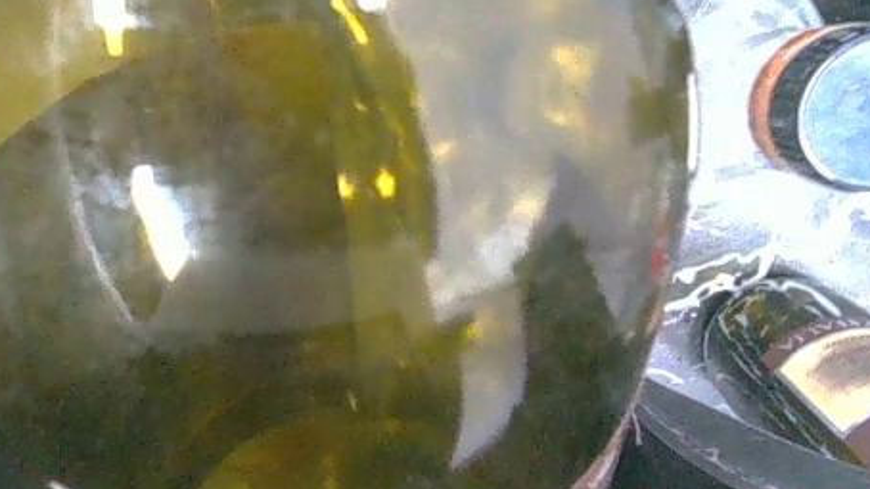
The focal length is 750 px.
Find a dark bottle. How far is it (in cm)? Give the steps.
Position in the image: (853, 104)
Edges: (853, 23), (853, 188)
Apparent size = 188 − 23 = 165 px
Physical size ≈ 2.8 cm
Distance from the camera = focal length × physical size ÷ apparent size = 750 × 2.8 ÷ 165 = 12.7 cm
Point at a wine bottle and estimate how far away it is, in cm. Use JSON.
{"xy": [801, 363], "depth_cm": 29.1}
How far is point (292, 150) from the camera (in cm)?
6.4
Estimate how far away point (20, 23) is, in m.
0.061
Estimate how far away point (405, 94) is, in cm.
6.5
